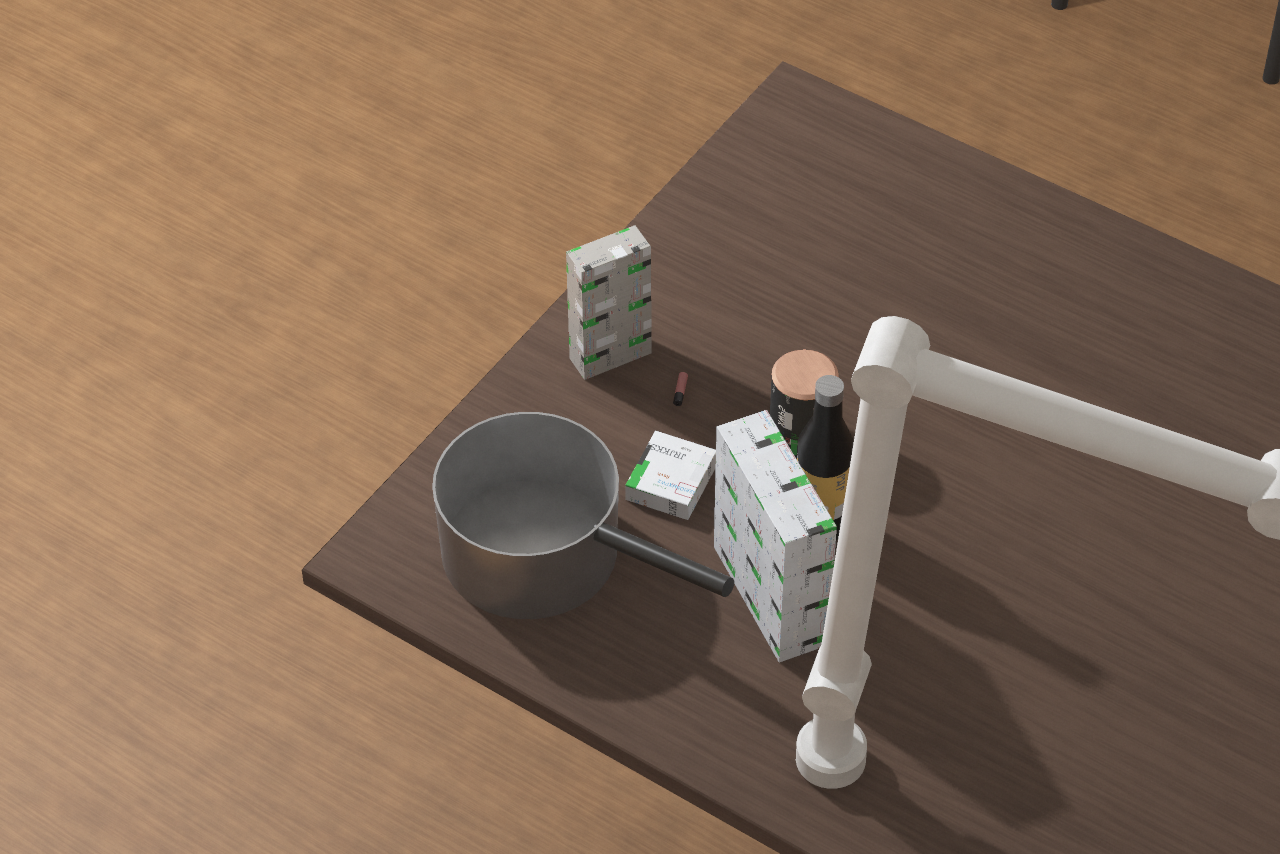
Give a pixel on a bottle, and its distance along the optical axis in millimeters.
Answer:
(827, 447), 3175 millimeters

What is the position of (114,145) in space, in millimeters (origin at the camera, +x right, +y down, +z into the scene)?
(-852, -456, 4842)

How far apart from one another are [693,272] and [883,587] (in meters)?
0.513

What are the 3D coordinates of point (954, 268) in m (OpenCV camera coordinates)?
(0.375, -0.189, 3.559)

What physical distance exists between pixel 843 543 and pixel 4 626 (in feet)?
5.885

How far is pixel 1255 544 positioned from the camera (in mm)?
3287

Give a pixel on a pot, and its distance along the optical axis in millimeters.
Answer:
(538, 518), 3310 millimeters

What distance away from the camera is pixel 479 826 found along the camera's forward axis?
13.114 feet

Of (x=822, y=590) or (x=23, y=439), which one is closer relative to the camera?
(x=822, y=590)

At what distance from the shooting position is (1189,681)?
3.168 meters

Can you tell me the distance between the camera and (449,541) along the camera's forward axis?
3.186 meters

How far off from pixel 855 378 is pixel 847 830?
63.9 centimetres

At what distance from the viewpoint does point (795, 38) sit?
5.000 meters

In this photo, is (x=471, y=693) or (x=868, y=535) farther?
(x=471, y=693)

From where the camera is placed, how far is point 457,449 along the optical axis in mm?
3251

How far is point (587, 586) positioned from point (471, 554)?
0.459 ft

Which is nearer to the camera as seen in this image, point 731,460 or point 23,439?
point 731,460

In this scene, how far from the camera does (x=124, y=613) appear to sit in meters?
4.230

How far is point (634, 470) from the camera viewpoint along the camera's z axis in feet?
10.907
